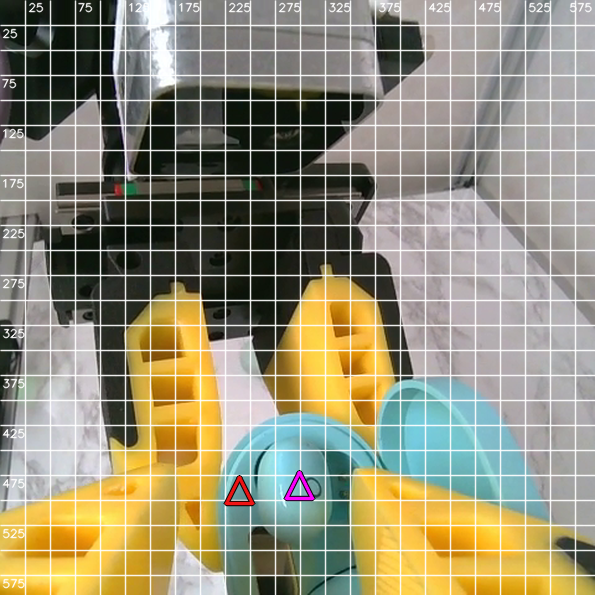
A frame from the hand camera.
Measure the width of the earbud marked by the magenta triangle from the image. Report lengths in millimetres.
15
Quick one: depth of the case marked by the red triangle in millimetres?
107
